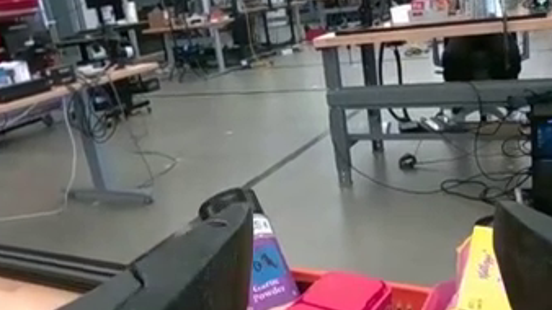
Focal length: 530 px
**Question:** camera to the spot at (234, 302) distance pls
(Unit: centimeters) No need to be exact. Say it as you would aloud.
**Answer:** nine centimetres

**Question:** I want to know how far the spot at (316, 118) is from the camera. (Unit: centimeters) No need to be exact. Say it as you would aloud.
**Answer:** four hundred twenty-six centimetres

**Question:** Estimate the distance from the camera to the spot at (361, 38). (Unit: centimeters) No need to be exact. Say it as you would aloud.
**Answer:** two hundred forty-five centimetres

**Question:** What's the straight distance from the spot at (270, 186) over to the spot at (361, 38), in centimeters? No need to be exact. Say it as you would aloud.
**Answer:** one hundred four centimetres

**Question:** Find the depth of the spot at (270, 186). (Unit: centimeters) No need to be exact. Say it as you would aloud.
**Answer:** three hundred four centimetres

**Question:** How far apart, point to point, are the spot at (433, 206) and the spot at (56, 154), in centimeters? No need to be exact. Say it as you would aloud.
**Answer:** three hundred twenty centimetres

